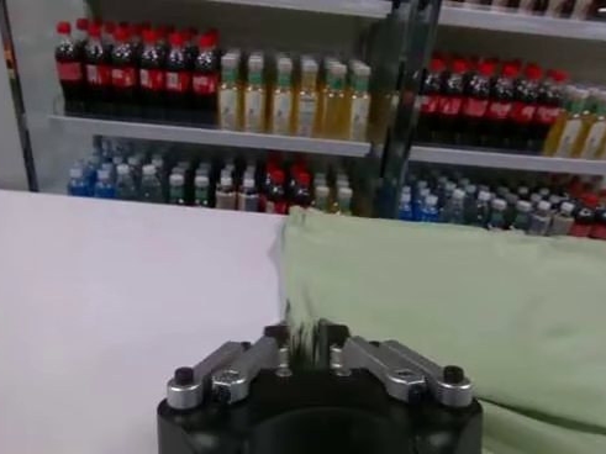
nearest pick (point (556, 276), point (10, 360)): point (10, 360)
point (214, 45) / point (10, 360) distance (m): 0.992
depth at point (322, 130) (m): 1.157
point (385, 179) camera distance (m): 1.108
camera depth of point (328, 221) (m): 0.477
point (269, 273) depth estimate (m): 0.380
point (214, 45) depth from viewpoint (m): 1.070
